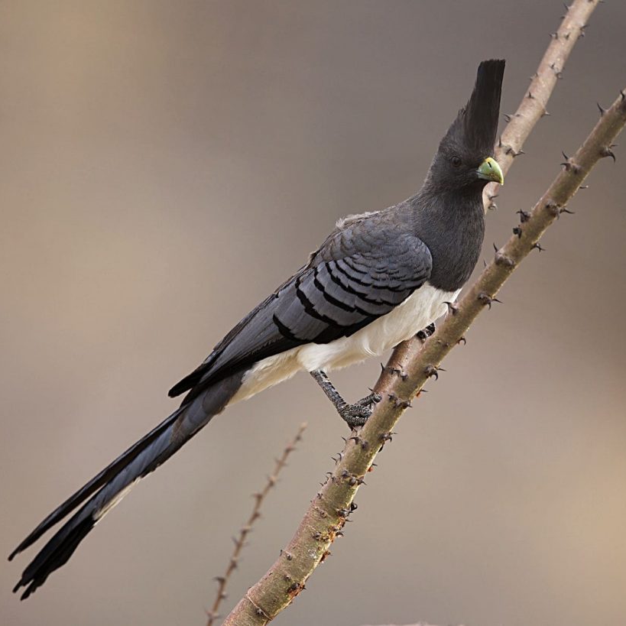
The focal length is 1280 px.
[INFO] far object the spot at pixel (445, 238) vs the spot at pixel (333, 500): The spot at pixel (445, 238)
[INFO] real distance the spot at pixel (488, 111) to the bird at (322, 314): 173 millimetres
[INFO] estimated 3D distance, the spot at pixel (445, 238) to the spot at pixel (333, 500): 225 millimetres
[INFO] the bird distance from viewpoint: 859 millimetres
